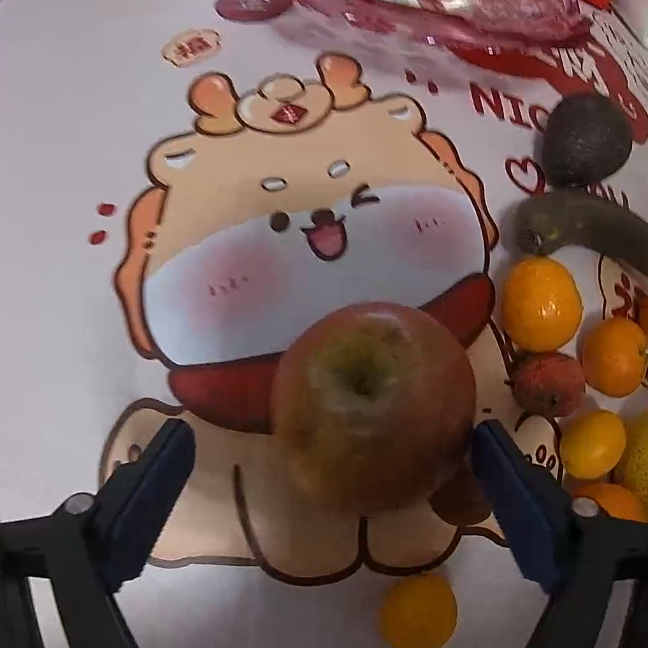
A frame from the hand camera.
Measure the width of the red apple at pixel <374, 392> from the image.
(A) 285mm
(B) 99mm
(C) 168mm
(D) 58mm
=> D
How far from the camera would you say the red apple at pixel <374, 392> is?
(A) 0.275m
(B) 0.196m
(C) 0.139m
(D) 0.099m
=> D
